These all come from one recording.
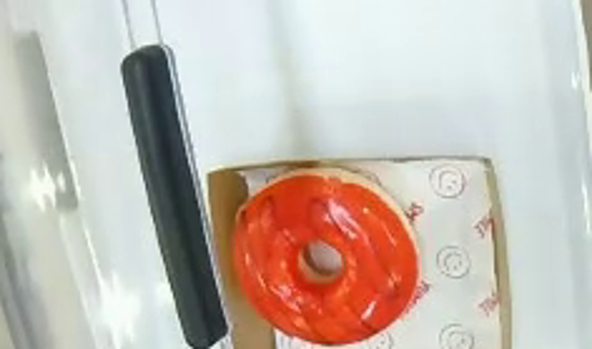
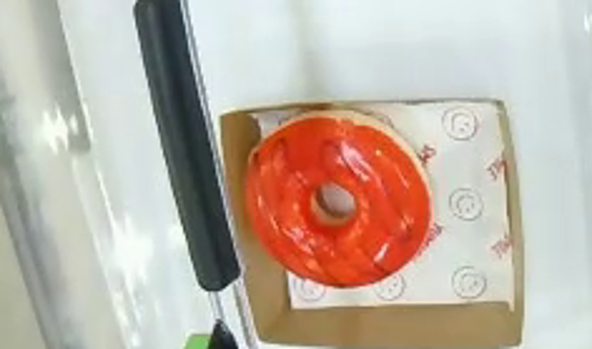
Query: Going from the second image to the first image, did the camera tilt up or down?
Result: up
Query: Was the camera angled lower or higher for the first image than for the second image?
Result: higher
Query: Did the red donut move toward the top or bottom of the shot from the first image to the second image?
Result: top
